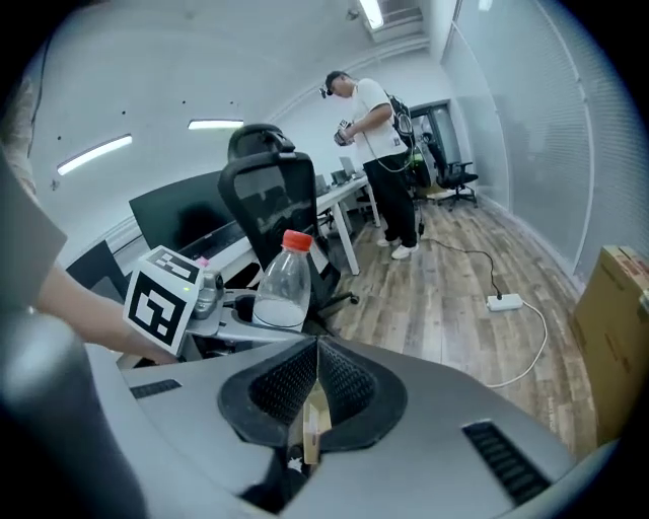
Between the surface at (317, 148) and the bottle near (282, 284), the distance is 3.843 m.
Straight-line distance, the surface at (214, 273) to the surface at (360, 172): 3.253 m.
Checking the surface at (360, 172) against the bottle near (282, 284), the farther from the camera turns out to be the surface at (360, 172).
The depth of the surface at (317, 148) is 2.987 m.
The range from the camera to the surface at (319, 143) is 2.909 m.
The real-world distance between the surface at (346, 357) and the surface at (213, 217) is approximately 1.037 m.
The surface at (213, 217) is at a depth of 0.803 m.
